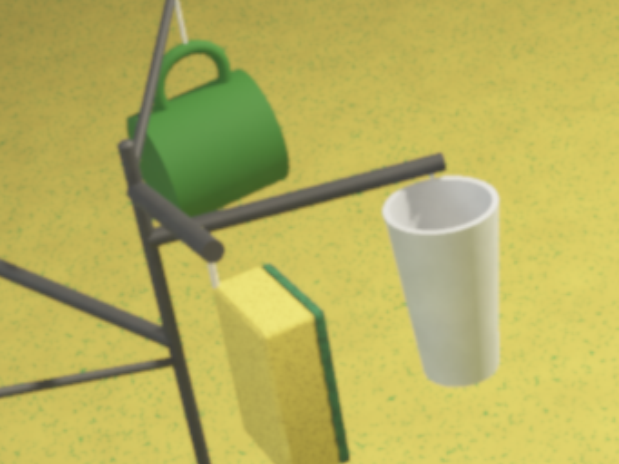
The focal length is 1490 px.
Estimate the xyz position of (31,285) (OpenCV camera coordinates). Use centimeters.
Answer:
(-17.6, 3.4, 93.3)

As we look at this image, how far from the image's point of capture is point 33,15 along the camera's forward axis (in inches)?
99.11

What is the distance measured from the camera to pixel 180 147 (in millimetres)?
972

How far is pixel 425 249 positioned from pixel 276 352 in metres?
0.138

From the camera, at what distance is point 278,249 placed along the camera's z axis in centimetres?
169.0

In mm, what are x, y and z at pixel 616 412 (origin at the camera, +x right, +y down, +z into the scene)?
(274, 162, 1338)

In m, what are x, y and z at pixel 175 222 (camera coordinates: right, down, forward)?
(-0.072, -0.005, 0.794)

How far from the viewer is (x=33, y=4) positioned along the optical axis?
2.566 meters

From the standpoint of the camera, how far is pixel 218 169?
982 mm

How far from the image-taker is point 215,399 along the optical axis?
1451 millimetres

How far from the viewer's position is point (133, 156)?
84.3 centimetres

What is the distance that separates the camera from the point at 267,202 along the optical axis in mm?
873

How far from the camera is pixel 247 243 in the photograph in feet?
5.617
